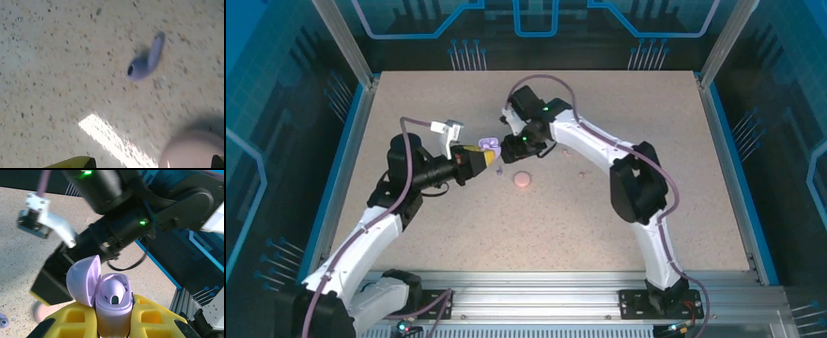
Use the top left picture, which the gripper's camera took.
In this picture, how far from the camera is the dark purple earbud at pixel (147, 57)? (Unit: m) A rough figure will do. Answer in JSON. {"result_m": 0.18}
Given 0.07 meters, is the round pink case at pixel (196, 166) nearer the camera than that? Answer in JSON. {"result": false}
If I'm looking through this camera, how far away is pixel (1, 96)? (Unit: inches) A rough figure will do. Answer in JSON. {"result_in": 10}
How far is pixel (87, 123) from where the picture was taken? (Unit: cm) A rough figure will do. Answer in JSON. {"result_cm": 21}
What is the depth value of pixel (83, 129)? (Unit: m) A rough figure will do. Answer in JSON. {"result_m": 0.22}
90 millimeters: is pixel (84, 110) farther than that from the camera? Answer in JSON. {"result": true}
